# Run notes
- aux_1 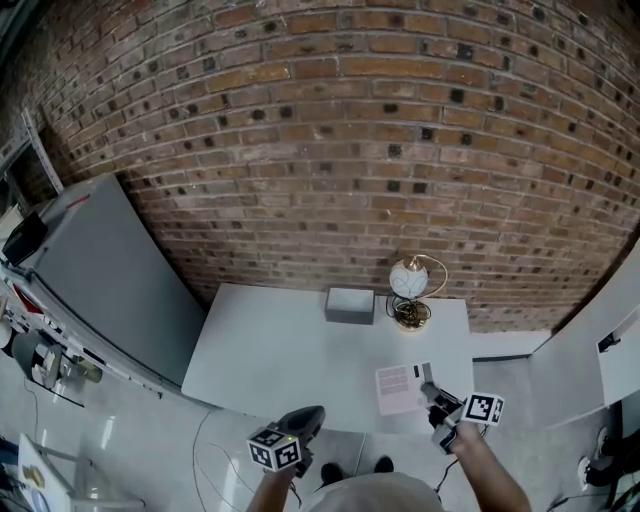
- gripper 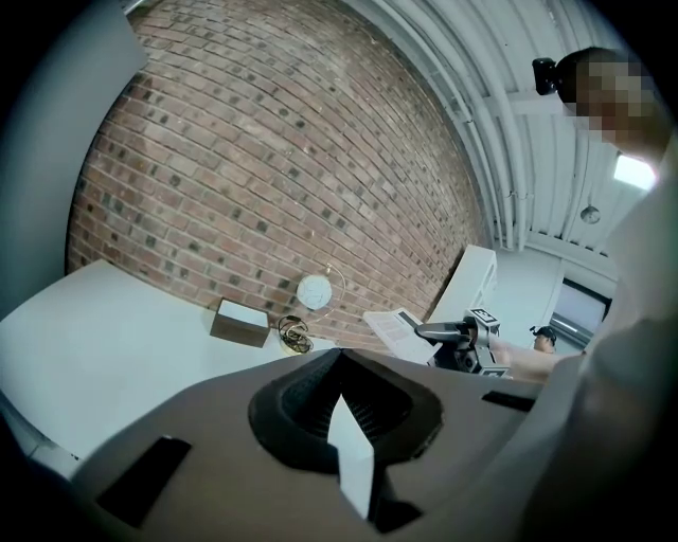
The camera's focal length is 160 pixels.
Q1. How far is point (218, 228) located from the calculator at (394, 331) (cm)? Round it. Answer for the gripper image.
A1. approx. 64 cm

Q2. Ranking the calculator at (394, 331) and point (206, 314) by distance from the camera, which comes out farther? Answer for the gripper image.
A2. point (206, 314)

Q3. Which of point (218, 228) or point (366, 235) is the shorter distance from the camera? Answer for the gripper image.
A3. point (218, 228)

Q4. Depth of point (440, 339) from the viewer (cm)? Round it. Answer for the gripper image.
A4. approx. 26 cm

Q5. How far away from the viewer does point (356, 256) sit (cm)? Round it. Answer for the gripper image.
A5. approx. 80 cm

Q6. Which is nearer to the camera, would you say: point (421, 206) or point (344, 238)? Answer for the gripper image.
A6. point (344, 238)

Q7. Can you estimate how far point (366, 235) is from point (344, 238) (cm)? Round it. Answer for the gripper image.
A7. approx. 12 cm

